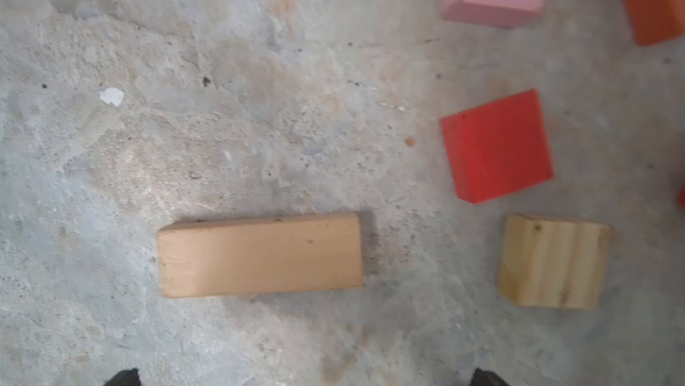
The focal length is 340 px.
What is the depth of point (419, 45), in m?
0.128
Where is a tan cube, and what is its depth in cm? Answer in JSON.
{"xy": [557, 250], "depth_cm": 12.2}
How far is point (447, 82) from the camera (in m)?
0.130
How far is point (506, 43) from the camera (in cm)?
12.8
